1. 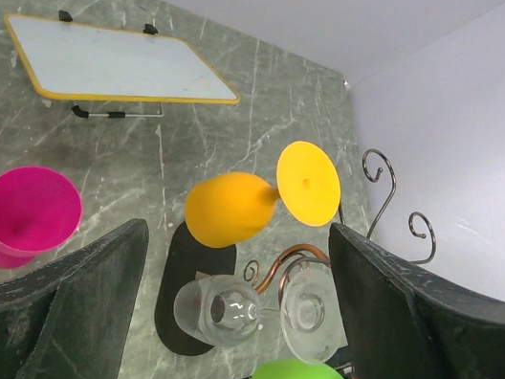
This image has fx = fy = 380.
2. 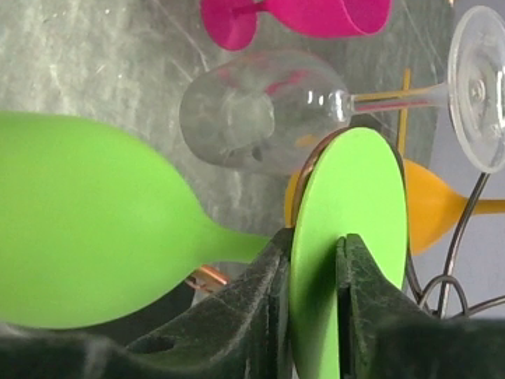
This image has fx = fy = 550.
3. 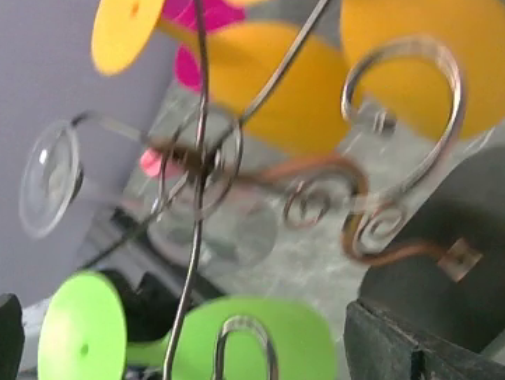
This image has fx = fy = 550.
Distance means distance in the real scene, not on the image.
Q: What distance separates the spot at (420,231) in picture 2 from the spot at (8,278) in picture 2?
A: Around 0.233 m.
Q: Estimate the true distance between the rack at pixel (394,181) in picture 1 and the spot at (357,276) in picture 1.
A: Around 0.956 m.
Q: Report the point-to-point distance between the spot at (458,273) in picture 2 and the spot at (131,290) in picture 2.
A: Around 0.709 m.
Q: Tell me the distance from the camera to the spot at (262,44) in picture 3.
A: Around 0.354 m.
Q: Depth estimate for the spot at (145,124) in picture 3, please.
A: Around 0.903 m.
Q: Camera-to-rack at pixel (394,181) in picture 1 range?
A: Around 1.000 m.
